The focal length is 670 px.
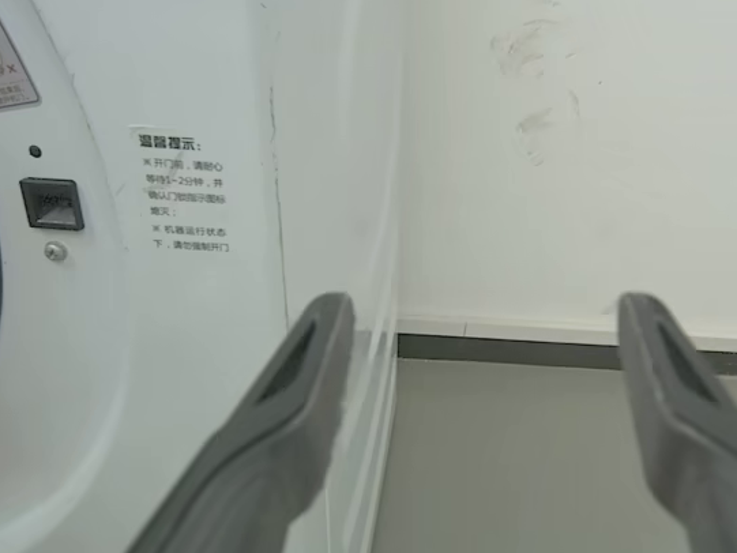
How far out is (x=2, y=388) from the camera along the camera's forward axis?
36.6 centimetres

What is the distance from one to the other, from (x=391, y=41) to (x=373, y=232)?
0.589 feet

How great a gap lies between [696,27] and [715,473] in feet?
2.721

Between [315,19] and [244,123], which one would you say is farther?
[315,19]

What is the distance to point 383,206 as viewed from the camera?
645 mm

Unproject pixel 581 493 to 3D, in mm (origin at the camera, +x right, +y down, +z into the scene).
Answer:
(252, 260, 774)

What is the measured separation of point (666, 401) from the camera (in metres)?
0.084

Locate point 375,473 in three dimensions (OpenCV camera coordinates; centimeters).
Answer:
(0.8, 20.8, 71.9)

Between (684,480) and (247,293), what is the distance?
0.230 m

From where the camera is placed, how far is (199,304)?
11.68 inches

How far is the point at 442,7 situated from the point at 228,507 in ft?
2.670

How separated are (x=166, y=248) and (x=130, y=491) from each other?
0.468 feet

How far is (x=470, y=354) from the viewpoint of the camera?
3.347 ft

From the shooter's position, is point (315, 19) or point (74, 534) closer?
point (315, 19)

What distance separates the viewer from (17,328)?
1.132 feet

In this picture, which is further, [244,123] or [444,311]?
[444,311]

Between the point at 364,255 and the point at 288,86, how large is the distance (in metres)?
0.260

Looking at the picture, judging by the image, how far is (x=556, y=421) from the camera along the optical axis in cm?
89.3

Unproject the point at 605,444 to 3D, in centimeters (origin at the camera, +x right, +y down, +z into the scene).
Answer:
(30.7, 22.0, 84.2)

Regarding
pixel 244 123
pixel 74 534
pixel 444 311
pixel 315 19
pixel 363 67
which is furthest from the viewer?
pixel 444 311

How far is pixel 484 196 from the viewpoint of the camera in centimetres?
90.4

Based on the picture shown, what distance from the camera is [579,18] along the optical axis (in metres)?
0.776

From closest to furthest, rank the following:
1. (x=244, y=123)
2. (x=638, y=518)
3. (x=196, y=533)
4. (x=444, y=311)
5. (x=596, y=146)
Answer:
(x=196, y=533) < (x=244, y=123) < (x=638, y=518) < (x=596, y=146) < (x=444, y=311)
